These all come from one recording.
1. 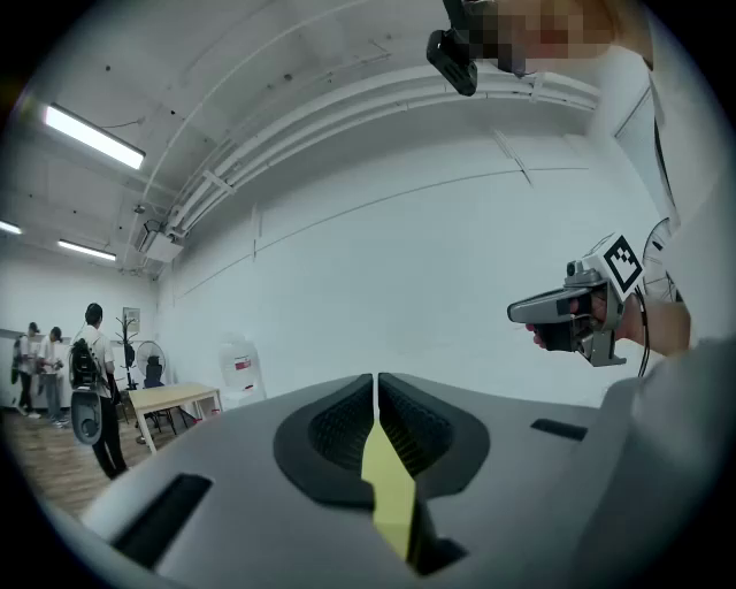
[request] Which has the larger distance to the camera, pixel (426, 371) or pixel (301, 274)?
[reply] The more distant is pixel (301, 274).
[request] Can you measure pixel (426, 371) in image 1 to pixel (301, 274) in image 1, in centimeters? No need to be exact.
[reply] Best guess: 113 cm.
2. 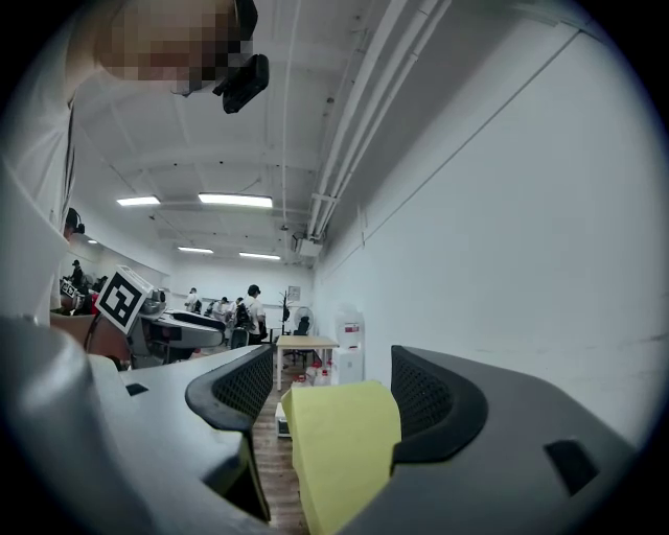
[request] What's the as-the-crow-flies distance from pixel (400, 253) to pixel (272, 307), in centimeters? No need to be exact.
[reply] I'd say 481 cm.
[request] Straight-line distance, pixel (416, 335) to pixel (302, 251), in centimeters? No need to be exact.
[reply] It comes to 333 cm.
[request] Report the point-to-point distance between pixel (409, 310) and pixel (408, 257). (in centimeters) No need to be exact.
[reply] Approximately 40 cm.
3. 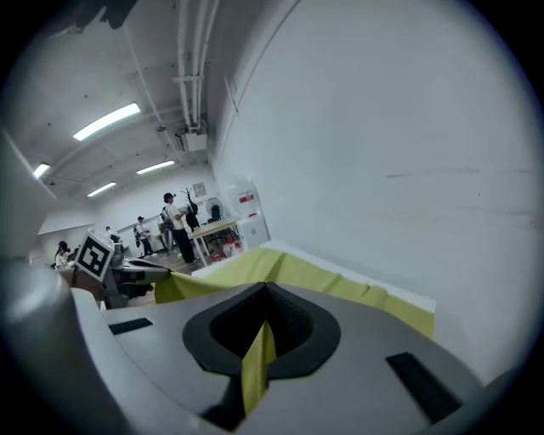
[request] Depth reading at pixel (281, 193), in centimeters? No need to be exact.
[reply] Looks like 100 cm.
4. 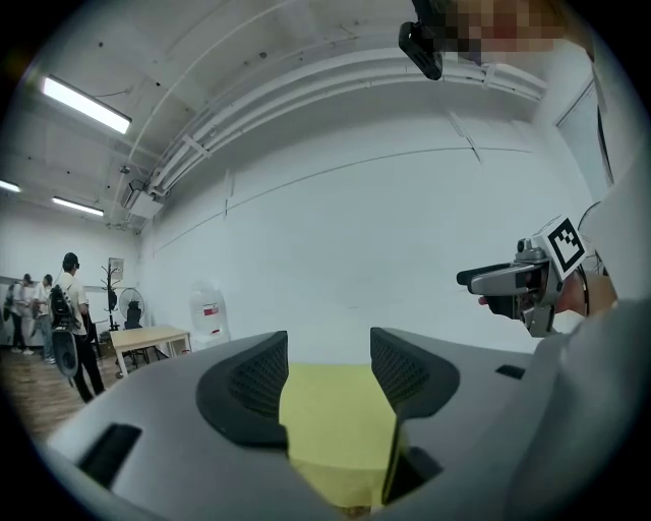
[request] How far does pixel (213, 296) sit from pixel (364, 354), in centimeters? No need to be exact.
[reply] That's roughly 143 cm.
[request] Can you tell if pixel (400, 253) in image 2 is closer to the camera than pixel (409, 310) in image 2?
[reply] no
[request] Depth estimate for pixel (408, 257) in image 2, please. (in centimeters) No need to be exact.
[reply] Its depth is about 114 cm.
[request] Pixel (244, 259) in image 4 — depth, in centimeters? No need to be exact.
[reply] I'd estimate 132 cm.
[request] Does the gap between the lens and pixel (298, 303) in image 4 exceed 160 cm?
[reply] no
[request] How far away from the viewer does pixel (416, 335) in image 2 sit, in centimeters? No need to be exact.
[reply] Roughly 94 cm from the viewpoint.
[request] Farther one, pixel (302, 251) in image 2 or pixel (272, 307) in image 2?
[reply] That would be pixel (272, 307) in image 2.
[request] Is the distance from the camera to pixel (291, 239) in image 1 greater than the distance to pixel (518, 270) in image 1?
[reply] yes
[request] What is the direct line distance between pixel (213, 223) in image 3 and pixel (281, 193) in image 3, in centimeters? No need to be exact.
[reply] It comes to 209 cm.
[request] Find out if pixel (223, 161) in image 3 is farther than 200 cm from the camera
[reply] yes
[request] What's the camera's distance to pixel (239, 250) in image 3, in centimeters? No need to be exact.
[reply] About 166 cm.
